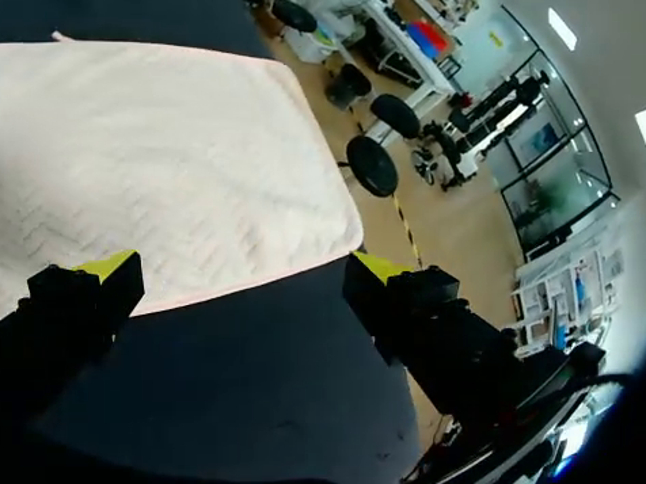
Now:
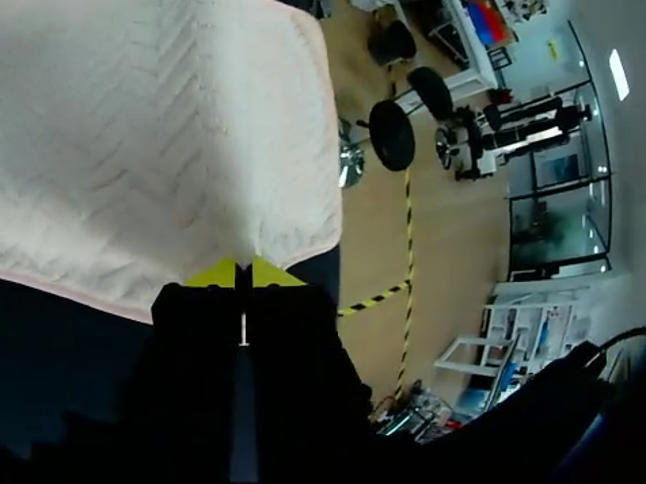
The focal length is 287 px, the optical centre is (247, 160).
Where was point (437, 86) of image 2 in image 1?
[399, 106]
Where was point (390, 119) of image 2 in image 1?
[366, 151]
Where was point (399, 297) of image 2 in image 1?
hidden
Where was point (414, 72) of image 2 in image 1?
[375, 102]
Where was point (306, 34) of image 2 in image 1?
[281, 80]
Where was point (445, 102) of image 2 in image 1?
[411, 118]
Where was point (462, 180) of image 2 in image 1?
[449, 190]
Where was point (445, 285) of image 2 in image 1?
[467, 288]
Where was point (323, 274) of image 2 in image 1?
hidden
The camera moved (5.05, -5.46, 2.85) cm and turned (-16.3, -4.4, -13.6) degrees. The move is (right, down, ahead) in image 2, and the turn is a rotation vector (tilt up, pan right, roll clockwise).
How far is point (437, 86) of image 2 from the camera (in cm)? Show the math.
In image 1: (399, 106)
Lens distortion: too large to triangulate
Depth by eye ≈ 96.2 cm
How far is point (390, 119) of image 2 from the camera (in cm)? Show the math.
In image 1: (366, 151)
Lens distortion: too large to triangulate
Depth by eye ≈ 109.0 cm
